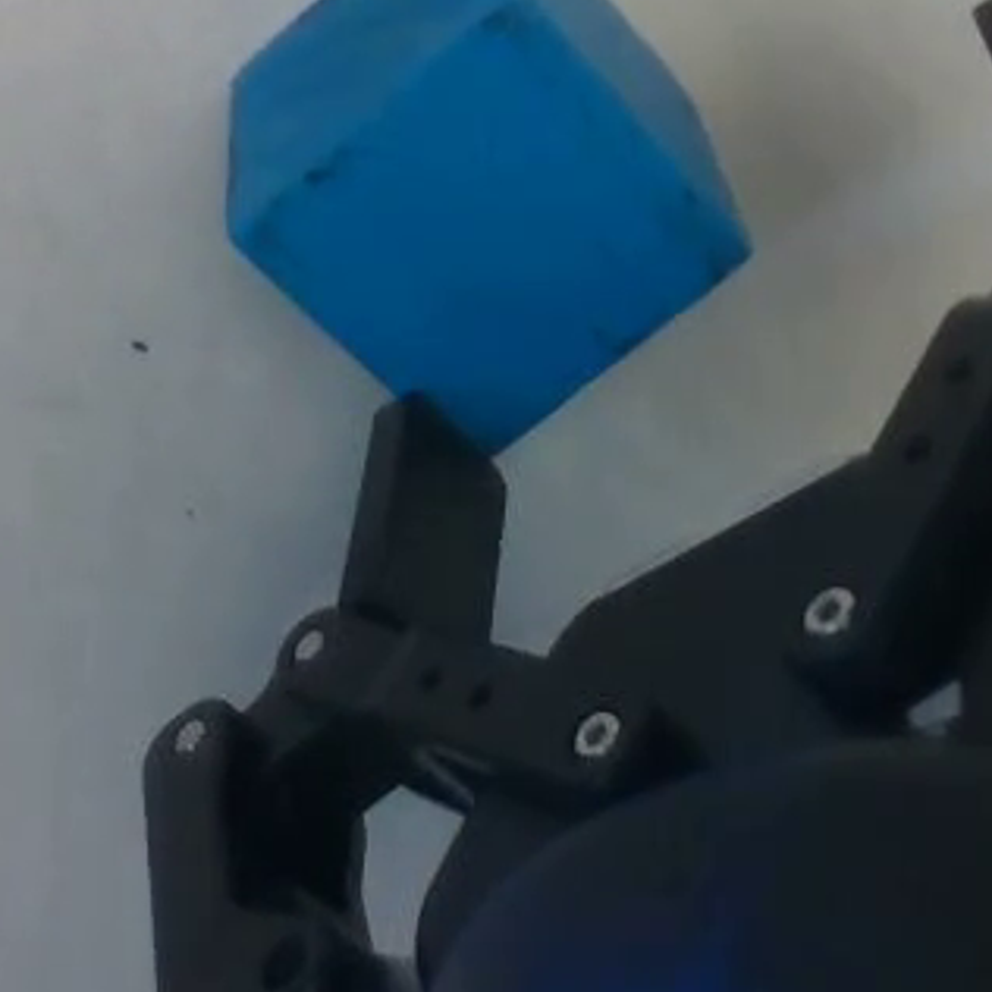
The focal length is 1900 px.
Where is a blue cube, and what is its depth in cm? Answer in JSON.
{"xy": [481, 155], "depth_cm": 23.5}
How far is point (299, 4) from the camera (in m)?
0.27
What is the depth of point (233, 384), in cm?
30.7
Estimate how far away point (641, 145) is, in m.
0.24
